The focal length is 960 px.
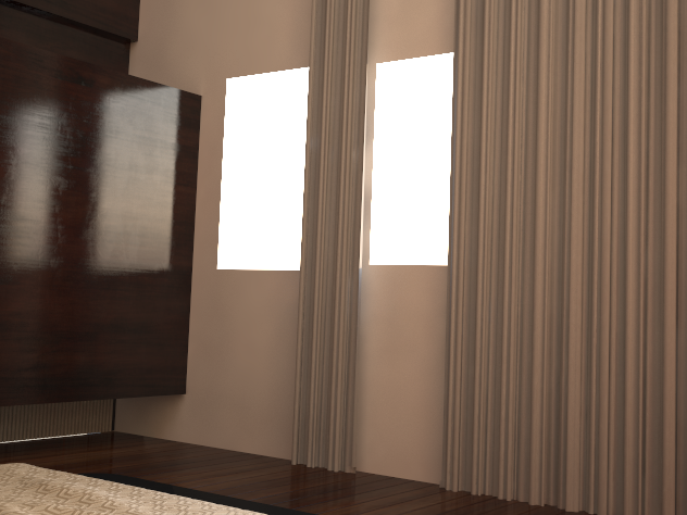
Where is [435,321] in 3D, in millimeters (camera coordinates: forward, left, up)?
(4754, -447, -309)

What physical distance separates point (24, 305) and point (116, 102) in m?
1.24

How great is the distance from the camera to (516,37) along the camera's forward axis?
4490 millimetres

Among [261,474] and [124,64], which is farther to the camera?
[124,64]

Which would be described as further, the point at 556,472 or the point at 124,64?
the point at 124,64

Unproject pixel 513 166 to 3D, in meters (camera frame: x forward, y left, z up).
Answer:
(4.47, -0.78, 0.42)

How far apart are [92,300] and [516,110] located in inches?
94.3

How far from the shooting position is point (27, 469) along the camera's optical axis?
243cm

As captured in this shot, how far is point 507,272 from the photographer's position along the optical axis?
445 centimetres

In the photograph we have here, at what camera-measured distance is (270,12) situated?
5.50m

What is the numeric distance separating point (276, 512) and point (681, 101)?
2.69 m

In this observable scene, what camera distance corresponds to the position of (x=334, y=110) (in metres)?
5.13

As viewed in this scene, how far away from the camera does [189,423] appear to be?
18.5 feet

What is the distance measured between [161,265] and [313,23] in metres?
1.62

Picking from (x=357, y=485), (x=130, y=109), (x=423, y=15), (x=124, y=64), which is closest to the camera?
(x=357, y=485)

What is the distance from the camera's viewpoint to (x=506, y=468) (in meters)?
4.42

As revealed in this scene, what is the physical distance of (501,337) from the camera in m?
4.49

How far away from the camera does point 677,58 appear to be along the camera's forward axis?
13.5ft

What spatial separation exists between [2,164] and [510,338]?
100 inches

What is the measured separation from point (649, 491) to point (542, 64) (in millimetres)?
1904

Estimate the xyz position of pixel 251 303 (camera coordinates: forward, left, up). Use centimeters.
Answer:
(543, 52, -26)

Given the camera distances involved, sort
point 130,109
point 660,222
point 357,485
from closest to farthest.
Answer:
point 660,222 → point 357,485 → point 130,109
